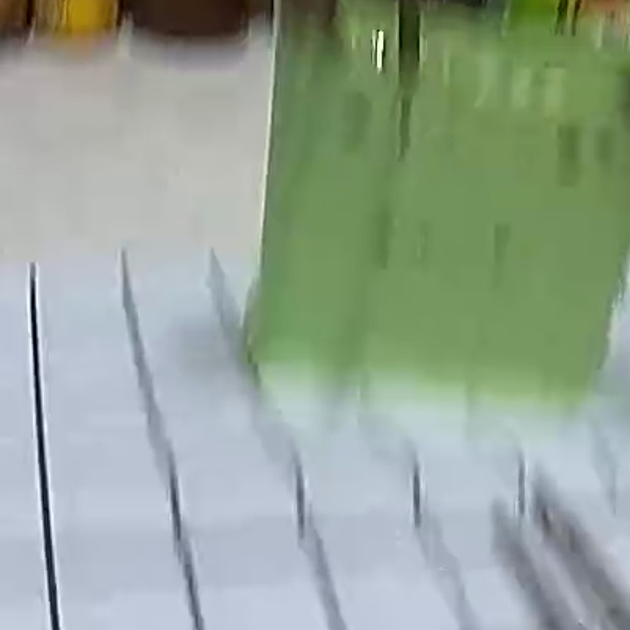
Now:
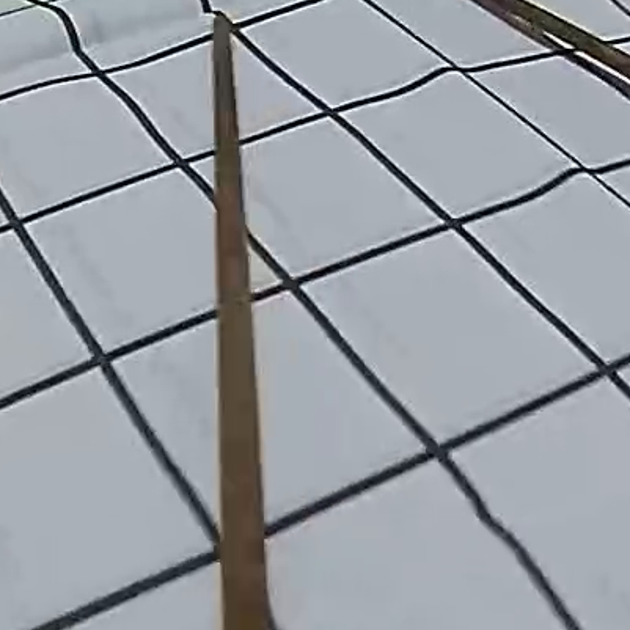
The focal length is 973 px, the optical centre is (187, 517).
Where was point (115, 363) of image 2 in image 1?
out of view
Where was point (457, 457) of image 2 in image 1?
out of view
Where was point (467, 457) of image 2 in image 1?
out of view
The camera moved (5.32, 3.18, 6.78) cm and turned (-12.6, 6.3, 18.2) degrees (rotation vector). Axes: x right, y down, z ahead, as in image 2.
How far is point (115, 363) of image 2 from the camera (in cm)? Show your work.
In image 1: out of view, so can't triangulate
Depth ≈ 17.4 cm
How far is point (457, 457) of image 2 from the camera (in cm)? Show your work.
In image 1: out of view, so can't triangulate
Depth ≈ 15.6 cm
